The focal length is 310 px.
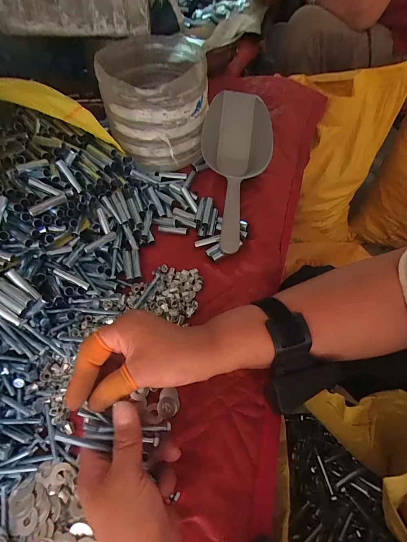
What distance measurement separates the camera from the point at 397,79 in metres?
0.625

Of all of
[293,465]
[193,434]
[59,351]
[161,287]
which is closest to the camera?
[193,434]

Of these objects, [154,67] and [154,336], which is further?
[154,67]

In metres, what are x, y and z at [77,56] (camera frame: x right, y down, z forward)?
(-0.256, -0.437, 0.631)

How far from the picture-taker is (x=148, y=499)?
0.709 ft

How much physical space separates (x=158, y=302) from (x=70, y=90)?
23.77 inches

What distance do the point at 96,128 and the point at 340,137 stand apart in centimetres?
55.1

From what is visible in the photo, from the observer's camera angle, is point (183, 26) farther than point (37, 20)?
Yes

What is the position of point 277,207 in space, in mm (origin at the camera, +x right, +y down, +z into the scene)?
(114, -98, 480)

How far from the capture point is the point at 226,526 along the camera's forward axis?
268 mm

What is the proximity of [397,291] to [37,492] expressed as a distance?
15.47 inches

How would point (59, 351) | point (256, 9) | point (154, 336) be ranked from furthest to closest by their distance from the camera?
point (256, 9) > point (59, 351) > point (154, 336)

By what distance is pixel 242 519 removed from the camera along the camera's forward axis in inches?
10.68

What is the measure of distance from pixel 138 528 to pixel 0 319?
10.12 inches

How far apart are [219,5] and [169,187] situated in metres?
0.639

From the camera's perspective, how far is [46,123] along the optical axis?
458 mm

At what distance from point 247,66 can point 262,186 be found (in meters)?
0.600

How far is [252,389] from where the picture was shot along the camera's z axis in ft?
1.084

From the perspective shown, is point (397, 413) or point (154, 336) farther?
point (397, 413)

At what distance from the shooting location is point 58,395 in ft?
1.135

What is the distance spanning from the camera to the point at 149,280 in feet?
1.381

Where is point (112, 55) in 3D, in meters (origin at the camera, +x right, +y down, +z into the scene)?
(-0.134, -0.319, 0.459)

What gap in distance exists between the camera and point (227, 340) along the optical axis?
0.902 feet
